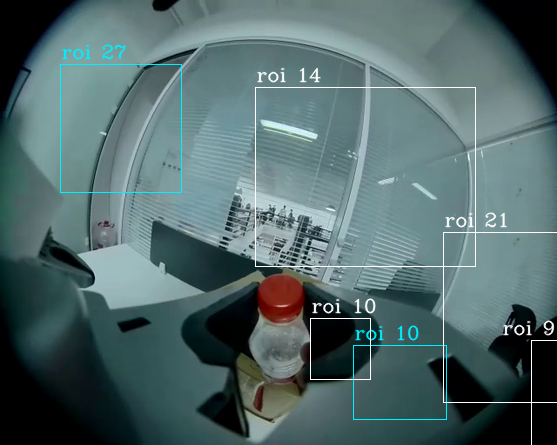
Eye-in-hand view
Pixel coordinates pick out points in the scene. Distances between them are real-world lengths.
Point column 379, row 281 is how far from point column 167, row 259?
The direct distance between point column 167, row 259 and point column 379, row 281 works out to 106.3 cm.

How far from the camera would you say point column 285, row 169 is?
The distance from the camera to point column 285, row 169 is 54.7 cm.

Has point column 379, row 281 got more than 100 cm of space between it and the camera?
nope

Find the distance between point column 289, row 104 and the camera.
Relative to the camera, point column 289, row 104 sits at a depth of 52.3 cm.

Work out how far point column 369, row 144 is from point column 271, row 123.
The distance separating point column 369, row 144 and point column 271, row 123 is roughly 47.6 cm.

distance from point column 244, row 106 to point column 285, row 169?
Point column 285, row 169 lies at a distance from point column 244, row 106 of about 40.6 cm.

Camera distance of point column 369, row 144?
The photo places point column 369, row 144 at a depth of 51.0 cm.

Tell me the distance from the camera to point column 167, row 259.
The camera is separated from point column 167, row 259 by 51.8 cm.

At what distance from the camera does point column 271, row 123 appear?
The estimated depth of point column 271, row 123 from the camera is 53.3 cm.

